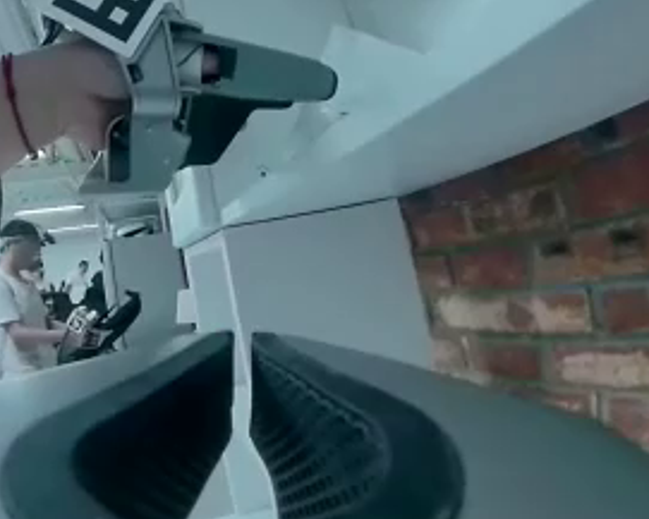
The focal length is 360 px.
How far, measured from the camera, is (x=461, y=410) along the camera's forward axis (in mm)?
81

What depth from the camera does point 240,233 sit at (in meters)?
0.352

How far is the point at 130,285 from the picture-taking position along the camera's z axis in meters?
2.348

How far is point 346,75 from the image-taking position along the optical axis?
249 millimetres

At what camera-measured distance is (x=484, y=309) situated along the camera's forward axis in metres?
0.476

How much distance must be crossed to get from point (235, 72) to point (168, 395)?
0.182m

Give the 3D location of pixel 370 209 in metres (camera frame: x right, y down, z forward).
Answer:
(0.054, -0.058, 0.430)

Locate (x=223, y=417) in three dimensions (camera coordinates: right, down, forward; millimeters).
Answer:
(-30, 51, 112)

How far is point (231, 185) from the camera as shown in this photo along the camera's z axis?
34.8 cm

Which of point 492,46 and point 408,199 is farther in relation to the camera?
point 408,199

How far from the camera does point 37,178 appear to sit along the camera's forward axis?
2964mm

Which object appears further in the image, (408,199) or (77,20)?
(408,199)

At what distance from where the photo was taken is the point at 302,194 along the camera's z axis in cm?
24.3

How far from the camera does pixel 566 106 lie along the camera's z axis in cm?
16.4

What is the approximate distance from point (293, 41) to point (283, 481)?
0.443 meters

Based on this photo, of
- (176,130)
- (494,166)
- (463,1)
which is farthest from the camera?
(494,166)

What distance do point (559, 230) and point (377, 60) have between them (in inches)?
10.37

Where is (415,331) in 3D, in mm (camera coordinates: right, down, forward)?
(109, 87, 453)

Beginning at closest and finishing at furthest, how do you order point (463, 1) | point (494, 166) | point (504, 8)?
point (504, 8)
point (463, 1)
point (494, 166)

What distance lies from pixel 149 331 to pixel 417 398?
2.628m

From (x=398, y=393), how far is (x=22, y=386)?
0.283ft

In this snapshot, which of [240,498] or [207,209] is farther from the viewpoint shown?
[240,498]

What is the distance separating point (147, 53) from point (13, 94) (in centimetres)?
8.4
